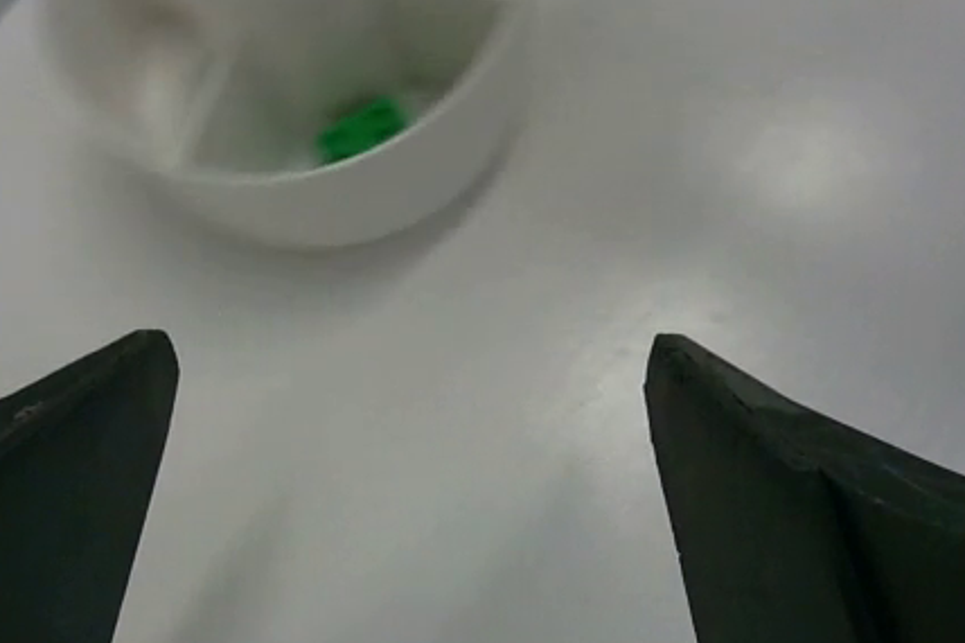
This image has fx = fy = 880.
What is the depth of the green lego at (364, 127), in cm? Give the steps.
True span ≈ 3.0 cm
Endpoints: (321, 149), (400, 110)
Apparent span = √((400 - 321)² + (149 - 110)²) = 88 px
Depth = focal length · true span / apparent span = 880 · 3.0 / 88 = 30.0 cm
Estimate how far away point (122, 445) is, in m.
0.129
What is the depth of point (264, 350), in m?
0.321
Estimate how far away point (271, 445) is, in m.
0.311
